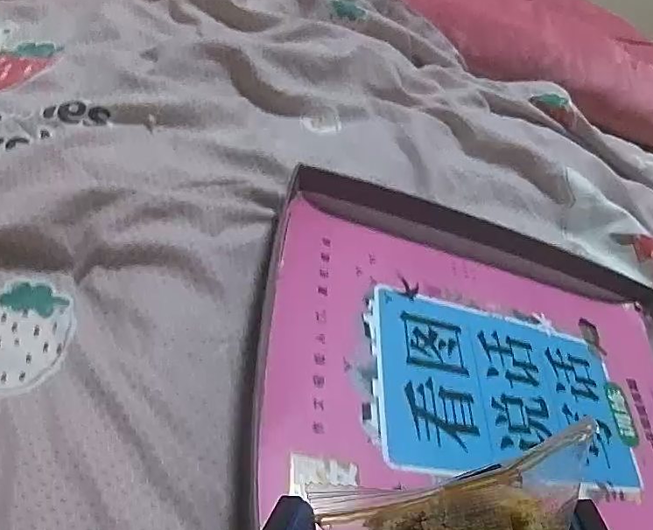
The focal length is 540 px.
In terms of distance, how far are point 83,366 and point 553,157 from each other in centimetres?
43.9

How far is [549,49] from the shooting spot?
0.670 m

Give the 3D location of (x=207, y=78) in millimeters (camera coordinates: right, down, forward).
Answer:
(-93, -141, 385)

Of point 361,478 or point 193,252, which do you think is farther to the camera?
point 193,252

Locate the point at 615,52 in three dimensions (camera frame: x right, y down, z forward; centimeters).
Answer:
(44.2, -37.3, 74.8)

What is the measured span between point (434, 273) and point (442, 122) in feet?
0.646

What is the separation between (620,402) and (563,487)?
257 millimetres

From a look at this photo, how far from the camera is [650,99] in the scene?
0.729 m

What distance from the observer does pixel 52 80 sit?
318 millimetres

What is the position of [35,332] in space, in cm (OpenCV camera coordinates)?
(-13.4, 2.4, 22.1)

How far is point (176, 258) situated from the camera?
26.7 centimetres

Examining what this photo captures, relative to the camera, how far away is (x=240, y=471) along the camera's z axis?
20.2cm

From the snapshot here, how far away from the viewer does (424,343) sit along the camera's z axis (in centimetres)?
28.7

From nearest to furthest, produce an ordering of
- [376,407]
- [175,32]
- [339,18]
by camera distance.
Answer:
1. [376,407]
2. [175,32]
3. [339,18]

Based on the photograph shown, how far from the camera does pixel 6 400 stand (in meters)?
0.188

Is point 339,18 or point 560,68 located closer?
point 339,18

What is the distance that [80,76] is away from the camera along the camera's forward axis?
33.1cm

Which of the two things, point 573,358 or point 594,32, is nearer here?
point 573,358

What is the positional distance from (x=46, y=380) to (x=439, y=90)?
0.459 m

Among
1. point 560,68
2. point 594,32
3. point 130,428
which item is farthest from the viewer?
point 594,32

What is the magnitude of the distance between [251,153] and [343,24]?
0.260 metres

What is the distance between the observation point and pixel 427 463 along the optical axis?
0.230 metres

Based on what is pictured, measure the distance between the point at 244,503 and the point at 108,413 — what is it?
0.066m
